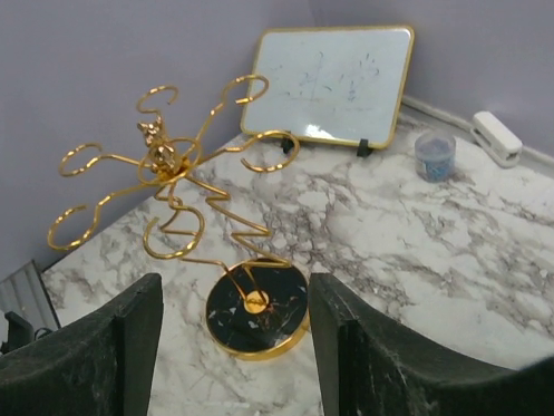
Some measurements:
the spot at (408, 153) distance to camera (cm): 75.2
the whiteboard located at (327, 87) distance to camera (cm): 80.1
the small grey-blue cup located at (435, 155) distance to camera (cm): 66.9
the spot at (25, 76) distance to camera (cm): 66.3
